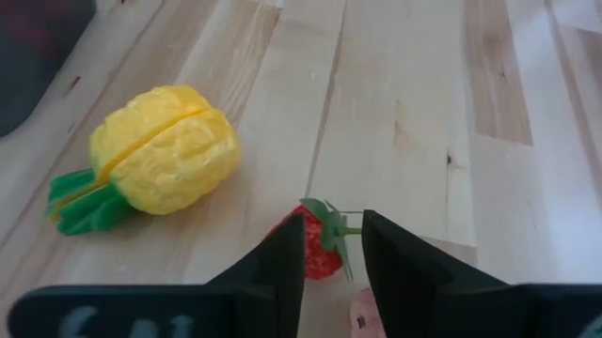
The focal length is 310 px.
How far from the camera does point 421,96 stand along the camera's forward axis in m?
0.19

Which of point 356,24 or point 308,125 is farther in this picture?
point 356,24

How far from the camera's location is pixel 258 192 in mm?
150

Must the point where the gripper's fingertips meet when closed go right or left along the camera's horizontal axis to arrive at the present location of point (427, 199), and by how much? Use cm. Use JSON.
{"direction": "right", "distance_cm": 5.5}

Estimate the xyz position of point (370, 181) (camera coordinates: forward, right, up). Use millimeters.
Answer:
(161, 35, -5)

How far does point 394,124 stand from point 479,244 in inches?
3.11

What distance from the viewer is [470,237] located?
0.15 m

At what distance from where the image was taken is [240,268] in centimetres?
6.5

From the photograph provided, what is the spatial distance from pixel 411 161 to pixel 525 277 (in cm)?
7.8

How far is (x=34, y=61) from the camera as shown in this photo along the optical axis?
14.8cm

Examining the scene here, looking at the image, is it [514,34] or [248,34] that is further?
[514,34]

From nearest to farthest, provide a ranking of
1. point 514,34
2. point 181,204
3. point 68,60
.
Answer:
point 181,204
point 68,60
point 514,34

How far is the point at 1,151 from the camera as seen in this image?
142 millimetres

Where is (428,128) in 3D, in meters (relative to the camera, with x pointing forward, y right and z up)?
(0.183, 0.075, 0.026)

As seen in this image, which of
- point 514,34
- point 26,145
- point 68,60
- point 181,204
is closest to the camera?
point 181,204

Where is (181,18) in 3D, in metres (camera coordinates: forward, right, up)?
(0.199, -0.081, 0.101)

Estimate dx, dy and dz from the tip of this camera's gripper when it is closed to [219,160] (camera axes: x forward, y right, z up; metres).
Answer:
(0.011, -0.043, 0.024)

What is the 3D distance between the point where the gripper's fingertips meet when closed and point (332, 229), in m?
0.003

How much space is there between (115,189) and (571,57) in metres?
0.32

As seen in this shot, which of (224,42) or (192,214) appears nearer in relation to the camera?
(192,214)

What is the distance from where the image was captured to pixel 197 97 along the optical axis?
124 millimetres

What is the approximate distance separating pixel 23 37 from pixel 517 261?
261mm

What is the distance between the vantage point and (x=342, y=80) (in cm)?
19.2

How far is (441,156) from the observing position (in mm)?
175

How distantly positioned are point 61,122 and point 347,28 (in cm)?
18.3

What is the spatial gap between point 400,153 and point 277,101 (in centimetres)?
7.6

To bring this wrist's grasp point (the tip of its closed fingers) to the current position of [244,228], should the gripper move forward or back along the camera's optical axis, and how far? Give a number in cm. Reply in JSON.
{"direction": "forward", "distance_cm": 3.1}
